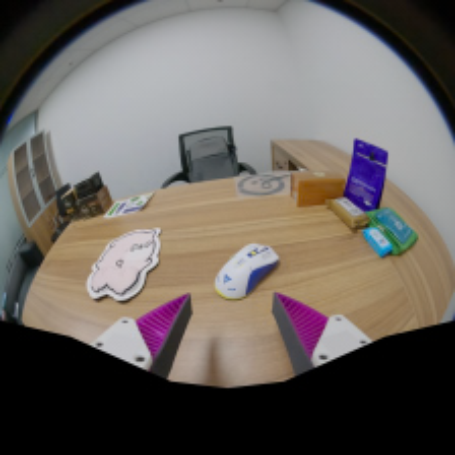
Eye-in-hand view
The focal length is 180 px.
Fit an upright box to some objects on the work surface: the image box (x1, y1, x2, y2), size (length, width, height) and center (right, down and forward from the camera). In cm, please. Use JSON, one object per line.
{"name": "white computer mouse", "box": [215, 244, 278, 299], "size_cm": [11.2, 5.2, 3.6], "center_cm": [3.2, 7.1, 28.2]}

